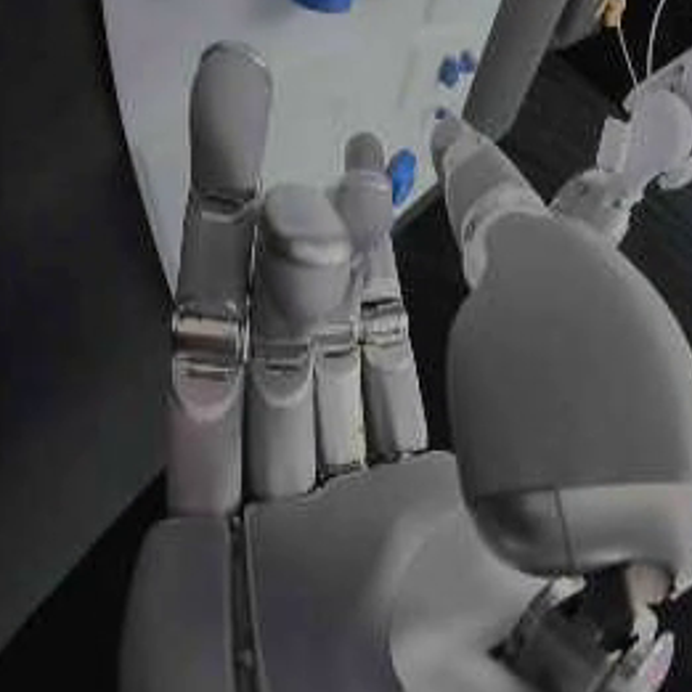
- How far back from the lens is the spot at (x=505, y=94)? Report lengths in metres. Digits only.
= 0.502
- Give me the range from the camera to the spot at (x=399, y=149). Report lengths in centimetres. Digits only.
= 32.6
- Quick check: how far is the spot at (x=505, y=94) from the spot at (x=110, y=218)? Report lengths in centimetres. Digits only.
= 60.2
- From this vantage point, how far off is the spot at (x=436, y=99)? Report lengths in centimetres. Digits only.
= 31.6
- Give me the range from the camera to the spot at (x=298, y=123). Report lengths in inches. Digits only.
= 8.1
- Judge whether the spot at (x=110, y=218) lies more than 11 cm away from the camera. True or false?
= true
